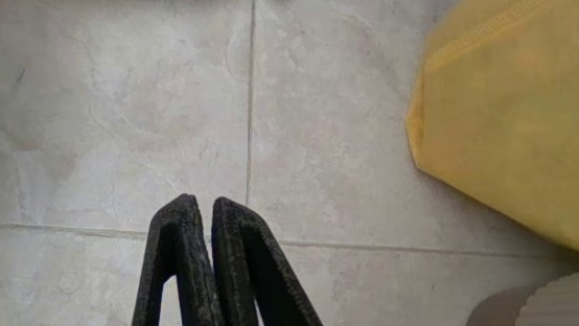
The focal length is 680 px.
Need depth of the point at (535, 287) from the camera. Measure in centimetres. A rough figure will do. Say it as you would aloud. sixty-one centimetres
How far is the point at (125, 1) from the point at (535, 287) (centimetres)? A rough figure will do. Say it as you would aloud. forty-six centimetres
distance from camera to the point at (555, 112) (centimetres)? A rough figure will do. Say it as you would aloud. fifty-five centimetres
